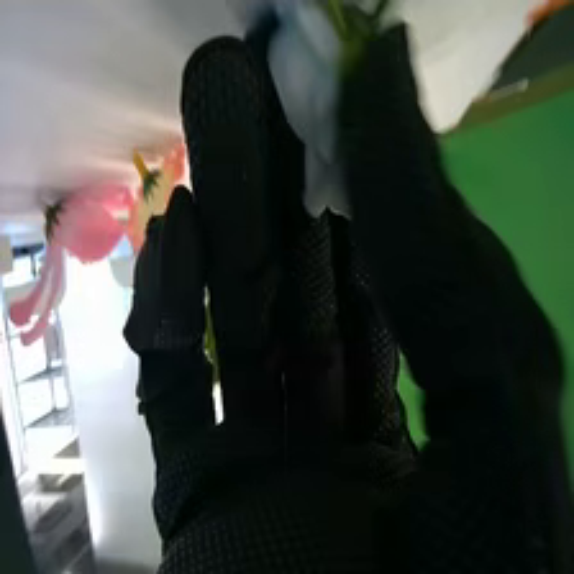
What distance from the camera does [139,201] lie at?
0.147 meters

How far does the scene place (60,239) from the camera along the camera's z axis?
165 mm

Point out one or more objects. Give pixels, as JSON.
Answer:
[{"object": "pale bluish-white flower", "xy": [306, 101]}]

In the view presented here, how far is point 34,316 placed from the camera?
16.3 cm
